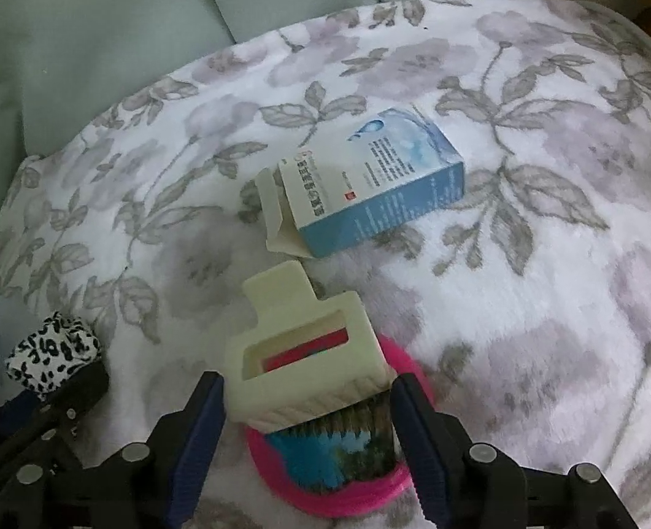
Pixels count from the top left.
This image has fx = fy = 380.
What's the distance from my viewpoint to the point at (188,350)? -> 16.4 cm
What's the distance from my viewpoint to the blue-and-white carton at (372,192)? -> 13.6 cm
What's the distance from my viewpoint to the point at (391,18)? -> 22.5 cm
What's the distance from my viewpoint to the point at (188,42)? -> 24.8 cm
